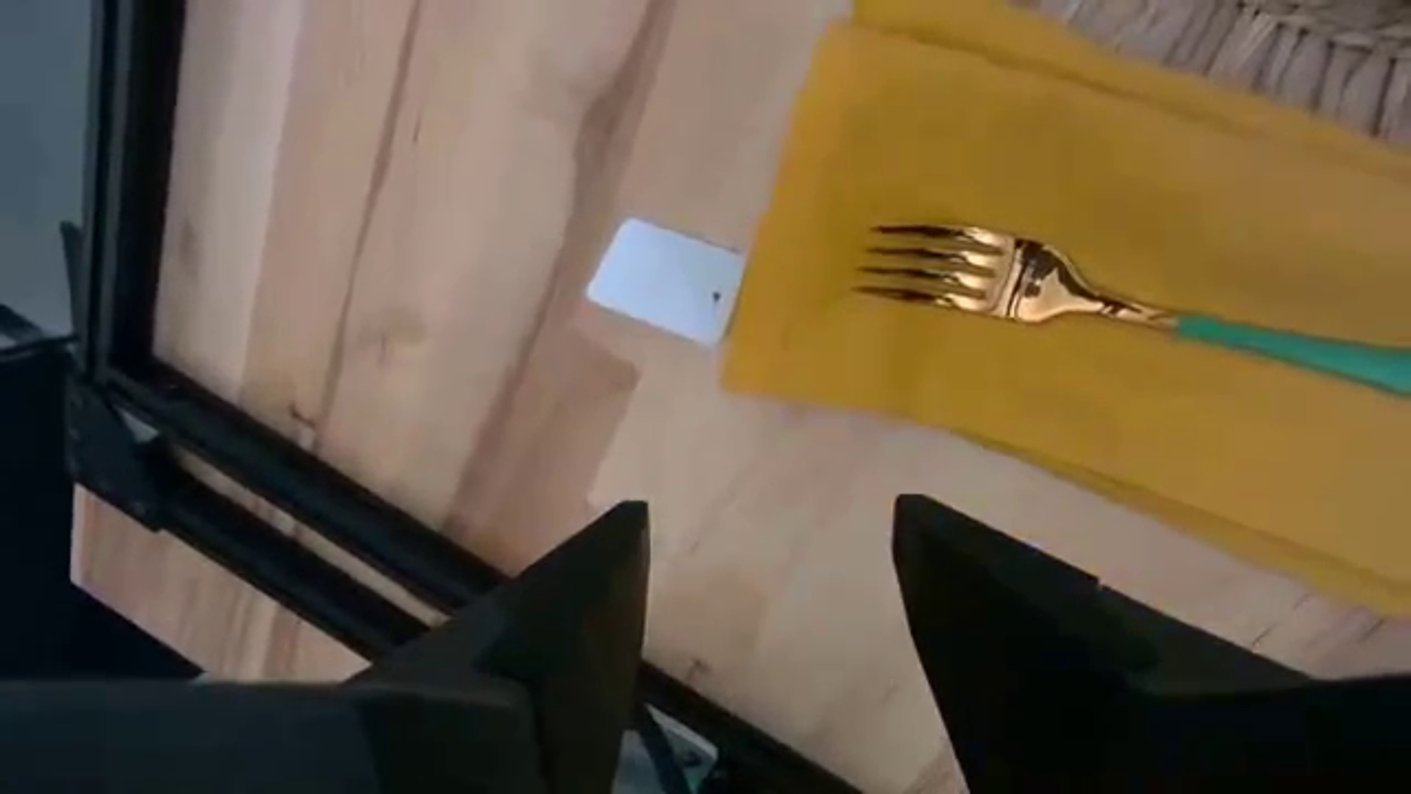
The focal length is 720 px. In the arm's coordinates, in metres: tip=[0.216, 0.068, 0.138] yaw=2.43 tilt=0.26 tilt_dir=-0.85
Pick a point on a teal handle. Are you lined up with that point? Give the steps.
Teal handle: at (1374, 365)
Spot straight below the gripper: (846, 346)
Error right in the picture: about 0.143 m
Error up in the picture: about 0.001 m
Picture right, in the arm's axes = (cos(yaw), sin(yaw)) = (cos(2.43), sin(2.43)) = (-0.757, 0.653)
Picture up, in the arm's axes = (-sin(yaw), cos(yaw)) = (-0.653, -0.757)
Move = error right * picture right + error up * picture up = 0.143 * (-0.757, 0.653) + 0.001 * (-0.653, -0.757) = (-0.109, 0.093) m
New position = tip + move = (0.216, 0.068) + (-0.109, 0.093) = (0.107, 0.161) m
Length of the move = sqrt((-0.109)^2 + 0.093^2) = 0.143 m
Lined up (within 0.02 m)? 0.143 >= 0.02, so no
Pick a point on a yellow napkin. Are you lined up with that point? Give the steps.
Yellow napkin: at (1222, 208)
Spot straight below the gripper: (846, 346)
Error right in the picture: about 0.097 m
Error up in the picture: about 0.042 m
Picture right, in the arm's axes = (cos(yaw), sin(yaw)) = (cos(2.43), sin(2.43)) = (-0.757, 0.653)
Picture up, in the arm's axes = (-sin(yaw), cos(yaw)) = (-0.653, -0.757)
Move = error right * picture right + error up * picture up = 0.097 * (-0.757, 0.653) + 0.042 * (-0.653, -0.757) = (-0.101, 0.032) m
New position = tip + move = (0.216, 0.068) + (-0.101, 0.032) = (0.115, 0.100) m
Length of the move = sqrt((-0.101)^2 + 0.032^2) = 0.106 m
Lined up (within 0.02 m)? 0.106 >= 0.02, so no
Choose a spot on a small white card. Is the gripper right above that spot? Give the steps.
Small white card: at (669, 276)
Spot straight below the gripper: (846, 346)
Error right in the picture: about -0.067 m
Error up in the picture: about 0.016 m
Picture right, in the arm's axes = (cos(yaw), sin(yaw)) = (cos(2.43), sin(2.43)) = (-0.757, 0.653)
Picture up, in the arm's axes = (-sin(yaw), cos(yaw)) = (-0.653, -0.757)
Move = error right * picture right + error up * picture up = -0.067 * (-0.757, 0.653) + 0.016 * (-0.653, -0.757) = (0.040, -0.056) m
New position = tip + move = (0.216, 0.068) + (0.040, -0.056) = (0.256, 0.012) m
Length of the move = sqrt(0.040^2 + (-0.056)^2) = 0.069 m
Lined up (within 0.02 m)? 0.069 >= 0.02, so no
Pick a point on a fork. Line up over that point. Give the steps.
Fork: at (966, 267)
Spot straight below the gripper: (846, 346)
Error right in the picture: about 0.034 m
Error up in the picture: about 0.024 m
Picture right, in the arm's axes = (cos(yaw), sin(yaw)) = (cos(2.43), sin(2.43)) = (-0.757, 0.653)
Picture up, in the arm's axes = (-sin(yaw), cos(yaw)) = (-0.653, -0.757)
Move = error right * picture right + error up * picture up = 0.034 * (-0.757, 0.653) + 0.024 * (-0.653, -0.757) = (-0.041, 0.004) m
New position = tip + move = (0.216, 0.068) + (-0.041, 0.004) = (0.175, 0.072) m
Length of the move = sqrt((-0.041)^2 + 0.004^2) = 0.041 m
Lined up before the move (within 0.02 m)? 0.041 >= 0.02, so no
